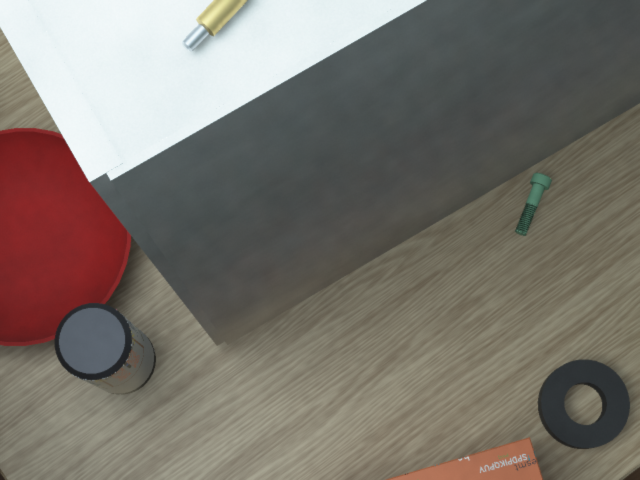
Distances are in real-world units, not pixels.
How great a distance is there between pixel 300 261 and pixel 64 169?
10.41 inches

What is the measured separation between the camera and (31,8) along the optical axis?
21.50 inches

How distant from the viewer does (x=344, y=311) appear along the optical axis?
3.558 ft

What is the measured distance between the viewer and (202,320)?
942 millimetres

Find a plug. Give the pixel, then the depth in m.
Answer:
[212,21], 0.535 m

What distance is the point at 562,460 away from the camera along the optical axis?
3.479 ft

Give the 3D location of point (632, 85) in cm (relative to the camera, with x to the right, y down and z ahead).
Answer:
(22.6, -11.2, 101.1)

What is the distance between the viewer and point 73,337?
0.949 m

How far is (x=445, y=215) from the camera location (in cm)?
108.8

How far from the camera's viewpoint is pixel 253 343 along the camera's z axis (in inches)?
42.55

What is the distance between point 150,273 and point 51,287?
7.7cm

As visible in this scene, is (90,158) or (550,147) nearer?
(90,158)

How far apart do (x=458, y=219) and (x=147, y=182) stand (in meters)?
0.563

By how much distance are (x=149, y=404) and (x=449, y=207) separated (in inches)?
10.84

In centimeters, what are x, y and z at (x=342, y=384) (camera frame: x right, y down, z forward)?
(1.7, 11.1, 107.4)

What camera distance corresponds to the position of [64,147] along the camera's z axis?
1.082 meters

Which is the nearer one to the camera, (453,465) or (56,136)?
(453,465)

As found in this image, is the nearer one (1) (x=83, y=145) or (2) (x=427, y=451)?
(1) (x=83, y=145)

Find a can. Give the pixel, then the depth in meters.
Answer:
(104, 349), 0.947 meters
